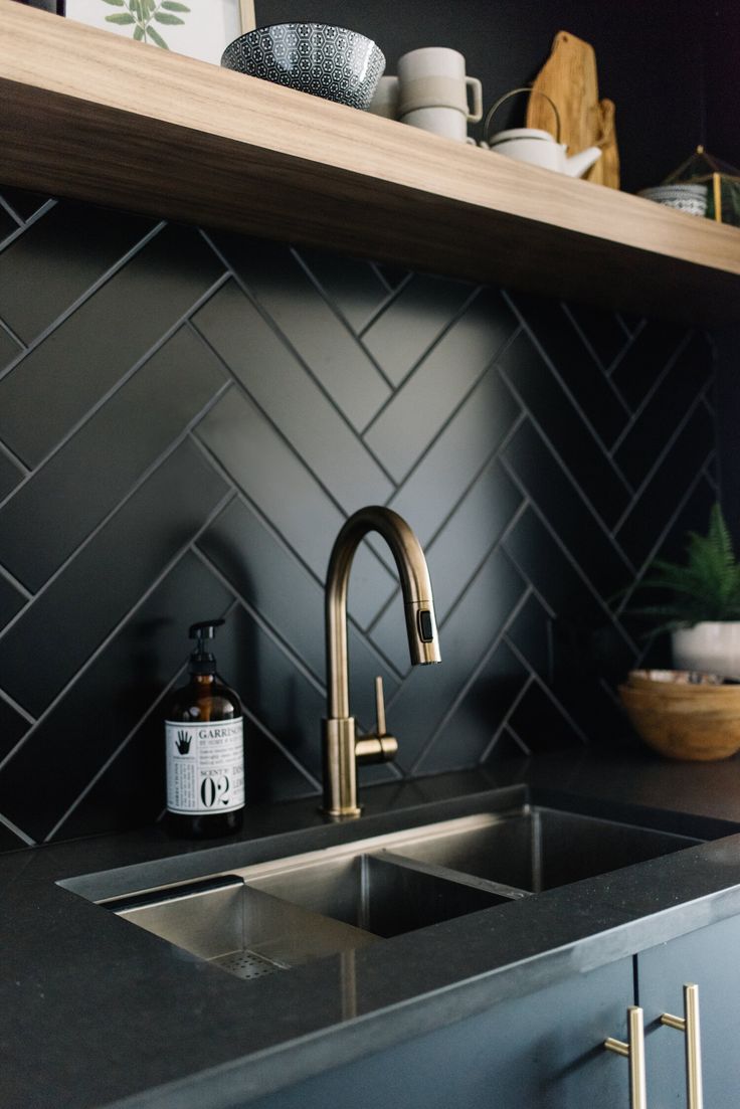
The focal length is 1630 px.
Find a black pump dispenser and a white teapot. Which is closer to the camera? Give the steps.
Black pump dispenser: pixel (204, 746), depth ≈ 160.3 cm
White teapot: pixel (538, 144), depth ≈ 179.8 cm
Compare the depths: 160.3 < 179.8
Answer: black pump dispenser
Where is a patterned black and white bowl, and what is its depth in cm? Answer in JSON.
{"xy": [311, 60], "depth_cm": 155.3}
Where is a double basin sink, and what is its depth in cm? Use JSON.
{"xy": [386, 884], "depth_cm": 165.2}
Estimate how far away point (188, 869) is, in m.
1.568
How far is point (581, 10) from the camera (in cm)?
216.8
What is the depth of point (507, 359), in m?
2.046
